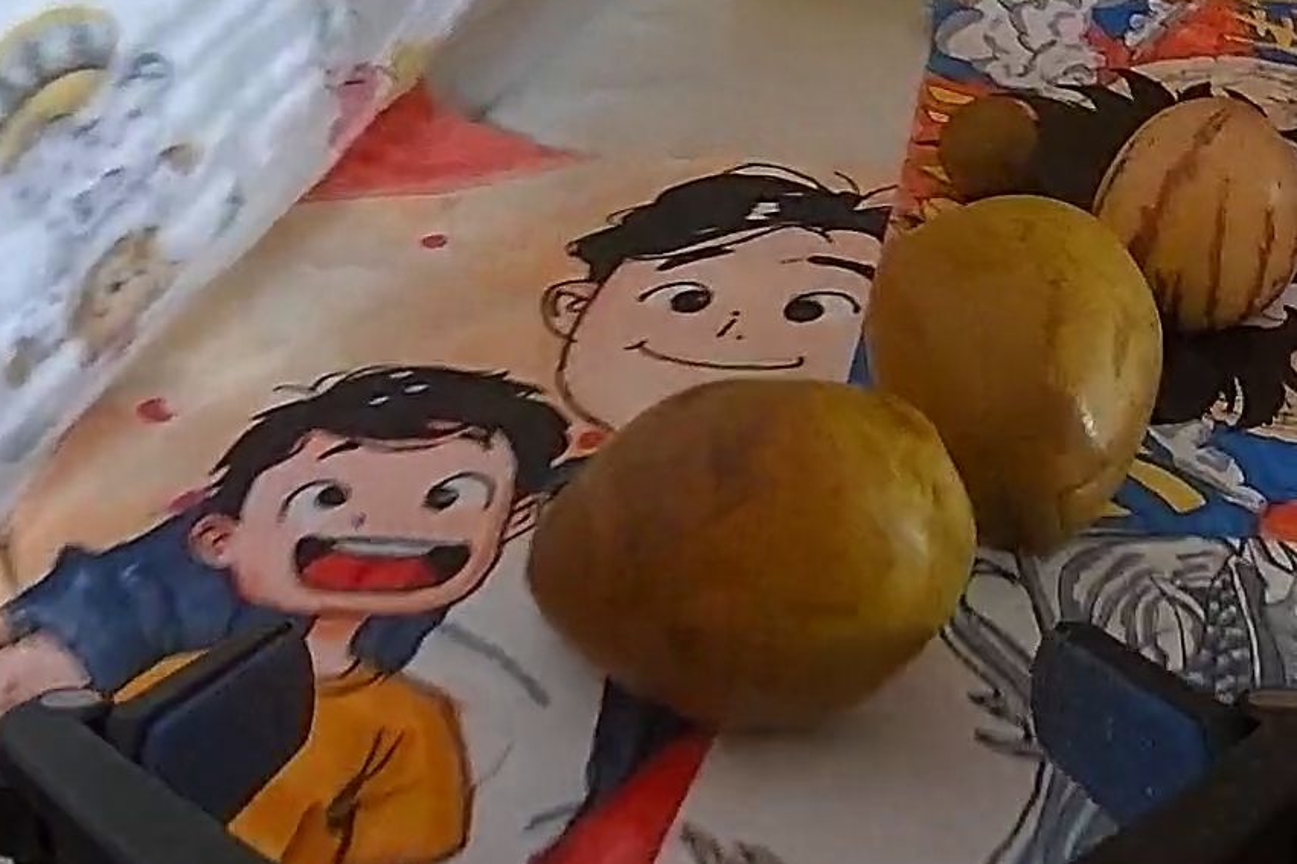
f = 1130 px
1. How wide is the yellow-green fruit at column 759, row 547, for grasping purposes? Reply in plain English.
That'd be about 57 millimetres.
